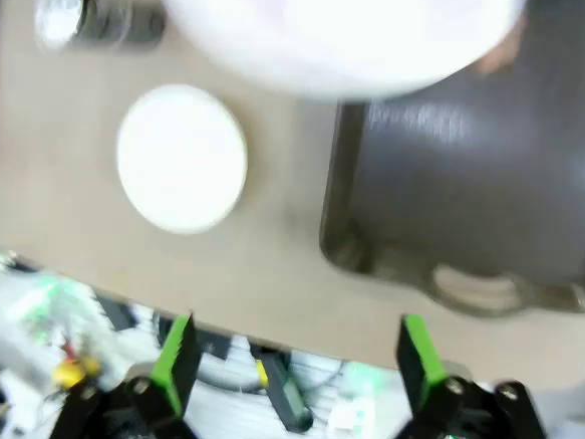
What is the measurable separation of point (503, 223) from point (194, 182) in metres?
0.258

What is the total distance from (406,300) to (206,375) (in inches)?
17.65

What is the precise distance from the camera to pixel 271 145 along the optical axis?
302 millimetres

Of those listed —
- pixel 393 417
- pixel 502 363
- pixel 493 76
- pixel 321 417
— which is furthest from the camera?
pixel 321 417

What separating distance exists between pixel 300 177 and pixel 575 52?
0.265 meters

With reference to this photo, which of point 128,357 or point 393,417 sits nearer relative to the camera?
point 393,417

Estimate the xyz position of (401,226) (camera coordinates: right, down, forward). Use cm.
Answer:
(9.1, 0.6, 29.5)

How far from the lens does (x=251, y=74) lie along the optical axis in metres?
0.287

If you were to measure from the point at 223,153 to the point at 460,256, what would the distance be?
214mm

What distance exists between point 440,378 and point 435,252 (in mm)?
218

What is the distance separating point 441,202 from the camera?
281 millimetres

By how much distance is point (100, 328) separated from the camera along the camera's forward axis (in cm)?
64.1

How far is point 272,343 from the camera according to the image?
1.216 ft

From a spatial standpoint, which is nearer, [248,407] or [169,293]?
[169,293]

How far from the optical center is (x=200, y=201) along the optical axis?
0.923 ft

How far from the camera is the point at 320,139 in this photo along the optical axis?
0.956 ft

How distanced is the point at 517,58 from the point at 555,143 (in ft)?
0.248

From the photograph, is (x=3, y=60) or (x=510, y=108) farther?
(x=3, y=60)

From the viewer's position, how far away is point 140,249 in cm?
37.1

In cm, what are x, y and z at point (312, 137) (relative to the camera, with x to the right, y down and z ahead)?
(1.6, -6.7, 29.2)

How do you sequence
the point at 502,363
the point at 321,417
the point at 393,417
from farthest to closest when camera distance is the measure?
the point at 321,417, the point at 393,417, the point at 502,363

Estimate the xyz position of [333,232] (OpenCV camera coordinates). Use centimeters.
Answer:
(3.4, 1.1, 29.5)

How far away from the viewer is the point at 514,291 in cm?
27.9
